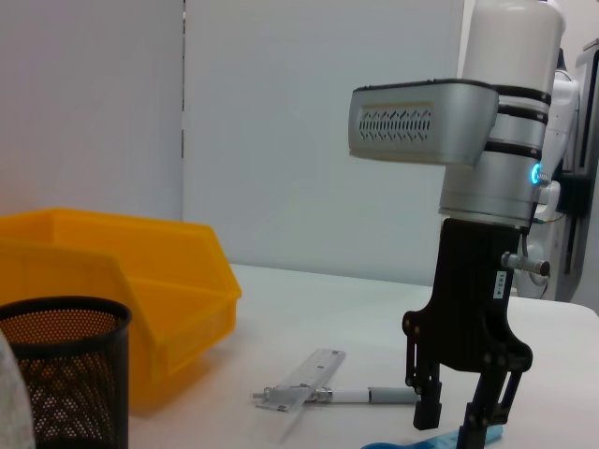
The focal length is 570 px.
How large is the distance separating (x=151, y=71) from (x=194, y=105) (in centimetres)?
10.8

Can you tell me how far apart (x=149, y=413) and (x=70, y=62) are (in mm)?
385

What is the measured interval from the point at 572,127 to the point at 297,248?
1.46 m

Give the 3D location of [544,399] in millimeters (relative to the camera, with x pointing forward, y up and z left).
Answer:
(480, -145, -209)

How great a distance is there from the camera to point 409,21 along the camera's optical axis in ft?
2.51

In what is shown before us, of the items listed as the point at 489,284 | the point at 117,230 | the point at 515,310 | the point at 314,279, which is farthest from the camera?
the point at 314,279

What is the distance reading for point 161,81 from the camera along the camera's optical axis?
798 millimetres

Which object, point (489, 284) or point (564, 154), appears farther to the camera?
point (564, 154)

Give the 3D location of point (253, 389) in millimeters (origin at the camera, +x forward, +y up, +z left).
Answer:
(471, -135, 33)

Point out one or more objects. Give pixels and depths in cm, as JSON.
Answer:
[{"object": "white pen", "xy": [361, 395], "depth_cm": 45.3}]

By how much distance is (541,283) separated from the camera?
1842 millimetres

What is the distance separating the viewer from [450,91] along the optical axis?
296 mm

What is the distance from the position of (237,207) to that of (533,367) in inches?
19.12

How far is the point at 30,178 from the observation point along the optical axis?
0.57 metres

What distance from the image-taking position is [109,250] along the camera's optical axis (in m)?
0.56

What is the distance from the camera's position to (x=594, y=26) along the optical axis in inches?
86.89

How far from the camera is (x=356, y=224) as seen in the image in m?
0.83

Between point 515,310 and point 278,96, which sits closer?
point 515,310
